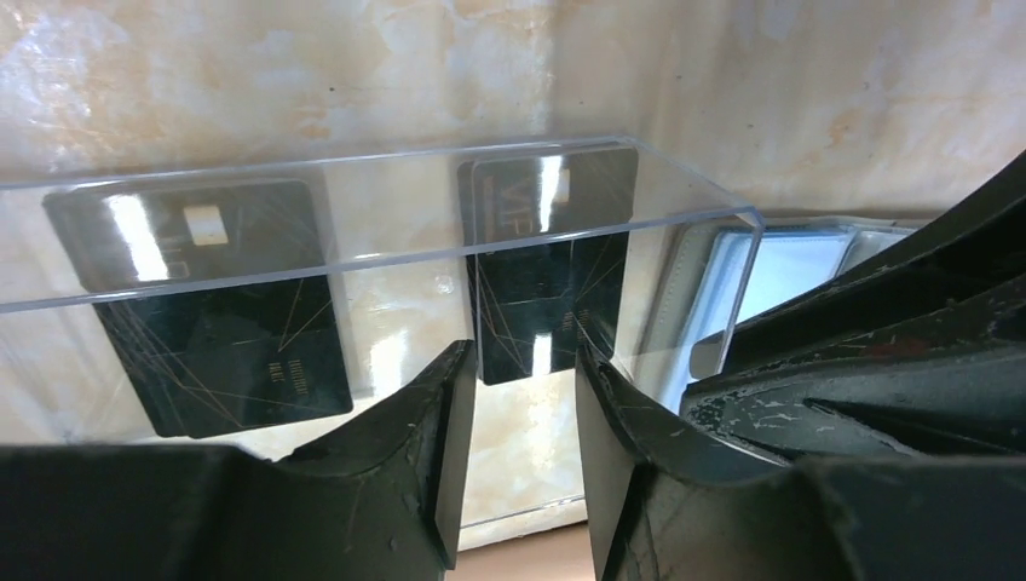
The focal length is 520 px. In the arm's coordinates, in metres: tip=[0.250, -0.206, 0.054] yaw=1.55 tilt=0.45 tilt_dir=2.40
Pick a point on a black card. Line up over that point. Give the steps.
Black card: at (546, 287)
Going straight down, the gripper lands at: (489, 295)
Error right in the picture ≈ 0.020 m
Error up in the picture ≈ -0.001 m
Picture right, in the arm's axes = (cos(yaw), sin(yaw)) = (cos(1.55), sin(1.55)) = (0.021, 1.000)
Picture up, in the arm's axes = (-sin(yaw), cos(yaw)) = (-1.000, 0.021)
Move = error right × picture right + error up × picture up = 0.020 × (0.021, 1.000) + (-0.001) × (-1.000, 0.021) = (0.001, 0.020) m
Goal = tip + move = (0.250, -0.206) + (0.001, 0.020) = (0.251, -0.186) m
Distance to move = √(0.001² + 0.020²) = 0.02002 m
Lined up before the move (within 0.02 m)? 0.02002 ≥ 0.02, so no
